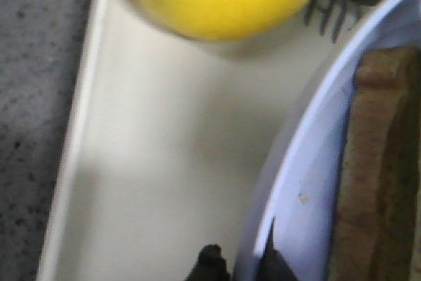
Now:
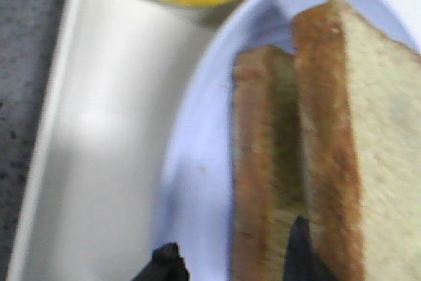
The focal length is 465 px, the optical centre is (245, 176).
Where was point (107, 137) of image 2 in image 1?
[129, 177]
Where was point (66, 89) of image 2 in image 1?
[87, 126]
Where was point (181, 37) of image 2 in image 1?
[203, 71]
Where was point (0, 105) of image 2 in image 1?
[17, 144]
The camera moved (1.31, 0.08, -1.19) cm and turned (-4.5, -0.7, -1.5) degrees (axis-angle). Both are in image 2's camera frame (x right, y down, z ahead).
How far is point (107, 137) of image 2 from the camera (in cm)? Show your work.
In image 1: (129, 177)
Lens distortion: small
Without the rotation = (129, 177) rotated by (4.5, 0.7, 1.5) degrees = (135, 137)
Shift in x = 135 - 107 = 28 px
Pixels from centre = 135 - 245 = -110 px
Depth = (focal length * move right - pixels from centre * move ahead) / shift = (465 * 1.31 - (-110) * (-1.19)) / 28 = (609.15 - 130.9) / 28 = 478.25 / 28 = 17.1 cm
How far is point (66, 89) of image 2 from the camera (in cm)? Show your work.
In image 1: (87, 126)
Lens distortion: small
Without the rotation = (87, 126) rotated by (4.5, 0.7, 1.5) degrees = (93, 85)
Shift in x = 93 - 66 = 27 px
Pixels from centre = 93 - 245 = -152 px
Depth = (focal length * move right - pixels from centre * move ahead) / shift = (465 * 1.31 - (-152) * (-1.19)) / 27 = (609.15 - 180.88) / 27 = 428.27 / 27 = 15.9 cm
